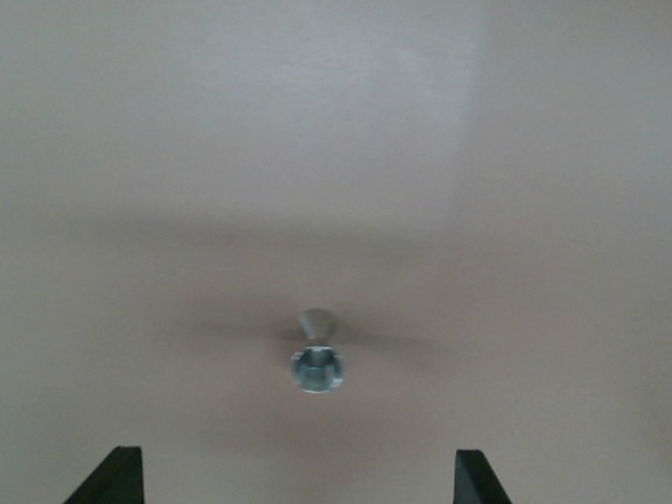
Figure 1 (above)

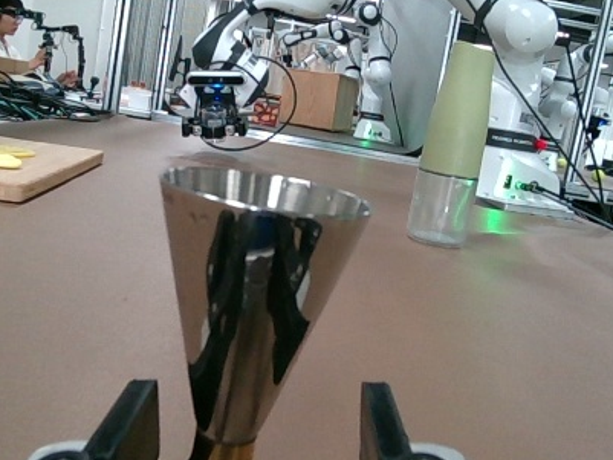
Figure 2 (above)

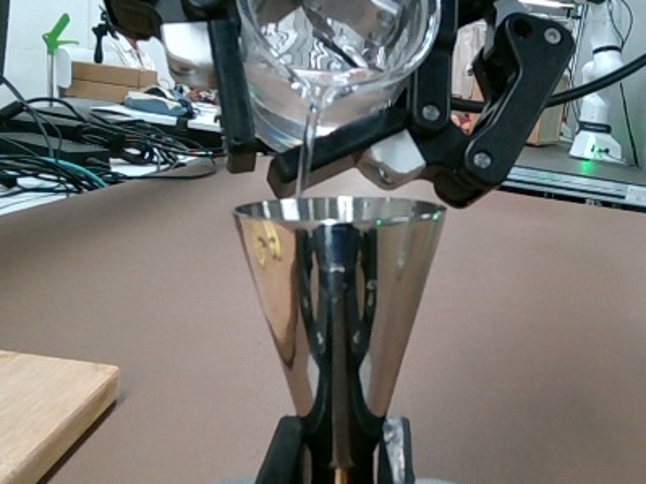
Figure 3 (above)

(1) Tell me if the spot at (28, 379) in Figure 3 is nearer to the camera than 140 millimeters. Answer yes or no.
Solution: No
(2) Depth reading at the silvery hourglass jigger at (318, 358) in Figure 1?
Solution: Around 502 millimeters
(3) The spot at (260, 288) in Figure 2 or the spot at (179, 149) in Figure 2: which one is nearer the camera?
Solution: The spot at (260, 288) in Figure 2
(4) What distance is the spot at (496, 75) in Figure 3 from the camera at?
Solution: Around 223 millimeters
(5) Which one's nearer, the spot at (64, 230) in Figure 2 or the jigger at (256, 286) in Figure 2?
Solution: The jigger at (256, 286) in Figure 2
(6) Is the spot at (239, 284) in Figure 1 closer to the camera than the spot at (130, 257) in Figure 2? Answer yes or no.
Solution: No
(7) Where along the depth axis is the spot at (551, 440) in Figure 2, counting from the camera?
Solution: Around 285 millimeters
